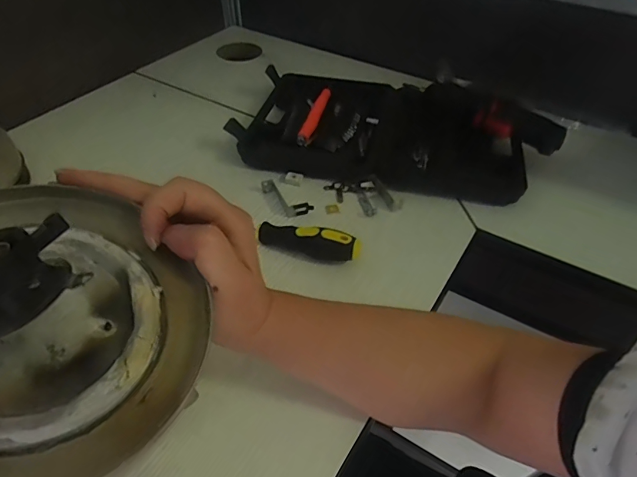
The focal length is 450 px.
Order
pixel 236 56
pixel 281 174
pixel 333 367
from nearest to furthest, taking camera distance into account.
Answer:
pixel 333 367 < pixel 281 174 < pixel 236 56

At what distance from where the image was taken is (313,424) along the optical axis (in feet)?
1.121

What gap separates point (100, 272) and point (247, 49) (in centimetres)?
66.9

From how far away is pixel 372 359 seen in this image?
32.1 centimetres

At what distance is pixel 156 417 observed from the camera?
0.674ft

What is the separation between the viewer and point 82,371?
8.07 inches

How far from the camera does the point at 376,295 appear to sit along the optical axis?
42.3 centimetres

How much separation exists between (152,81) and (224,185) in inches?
11.43

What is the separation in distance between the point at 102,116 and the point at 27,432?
0.566m

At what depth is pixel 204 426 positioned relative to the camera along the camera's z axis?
338mm

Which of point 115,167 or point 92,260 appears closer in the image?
point 92,260

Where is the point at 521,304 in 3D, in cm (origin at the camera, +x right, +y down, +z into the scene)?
(24.8, 8.1, 54.5)

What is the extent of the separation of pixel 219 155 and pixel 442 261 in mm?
304

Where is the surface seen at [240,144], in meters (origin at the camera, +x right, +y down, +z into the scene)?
(-0.094, -0.115, 0.547)

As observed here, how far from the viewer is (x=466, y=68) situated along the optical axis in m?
0.720

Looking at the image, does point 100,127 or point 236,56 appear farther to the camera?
point 236,56

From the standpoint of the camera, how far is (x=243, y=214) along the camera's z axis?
0.879 feet

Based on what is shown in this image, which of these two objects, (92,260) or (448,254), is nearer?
(92,260)

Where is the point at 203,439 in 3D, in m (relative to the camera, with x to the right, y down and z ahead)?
(-0.084, 0.149, 0.334)

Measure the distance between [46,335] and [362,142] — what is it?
434 millimetres

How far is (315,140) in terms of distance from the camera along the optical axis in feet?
1.883

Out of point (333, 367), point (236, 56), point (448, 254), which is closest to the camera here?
point (333, 367)
